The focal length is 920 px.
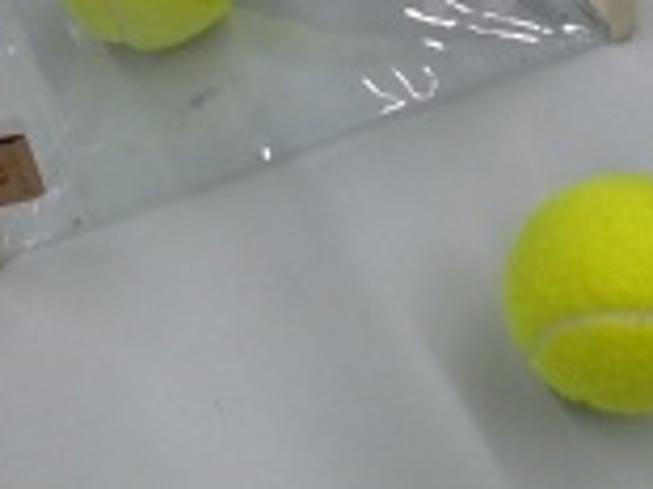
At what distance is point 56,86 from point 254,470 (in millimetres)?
158

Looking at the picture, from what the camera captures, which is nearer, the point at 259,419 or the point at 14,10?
the point at 259,419

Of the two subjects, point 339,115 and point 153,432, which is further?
point 339,115

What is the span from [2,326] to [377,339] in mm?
116

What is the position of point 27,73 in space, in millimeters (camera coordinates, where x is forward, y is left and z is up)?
(336, 110, 63)

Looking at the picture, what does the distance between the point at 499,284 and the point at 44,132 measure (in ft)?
0.545

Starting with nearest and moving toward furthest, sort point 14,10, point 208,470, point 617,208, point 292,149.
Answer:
point 617,208, point 208,470, point 292,149, point 14,10

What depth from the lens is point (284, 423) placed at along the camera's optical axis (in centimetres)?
27.6

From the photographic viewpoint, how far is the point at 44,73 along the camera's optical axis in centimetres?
33.6

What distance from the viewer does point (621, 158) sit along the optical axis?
31.7 centimetres

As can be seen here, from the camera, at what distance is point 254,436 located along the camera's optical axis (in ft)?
0.899

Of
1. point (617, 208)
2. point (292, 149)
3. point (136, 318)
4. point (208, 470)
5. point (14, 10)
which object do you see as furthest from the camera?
point (14, 10)

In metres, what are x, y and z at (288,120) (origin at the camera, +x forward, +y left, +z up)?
(0.326, 0.013, 0.045)

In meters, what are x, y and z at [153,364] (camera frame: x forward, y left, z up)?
(0.285, 0.052, -0.036)

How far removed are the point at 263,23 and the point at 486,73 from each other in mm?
87

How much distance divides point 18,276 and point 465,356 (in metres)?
0.144

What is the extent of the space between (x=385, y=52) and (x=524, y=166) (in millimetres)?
69

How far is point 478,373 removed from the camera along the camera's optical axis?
11.09 inches

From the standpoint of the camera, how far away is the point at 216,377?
28.3 centimetres

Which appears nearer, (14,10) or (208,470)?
(208,470)

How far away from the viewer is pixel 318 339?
0.288 m

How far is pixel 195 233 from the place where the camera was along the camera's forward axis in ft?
0.999

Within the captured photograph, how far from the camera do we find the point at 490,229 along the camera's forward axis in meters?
0.304
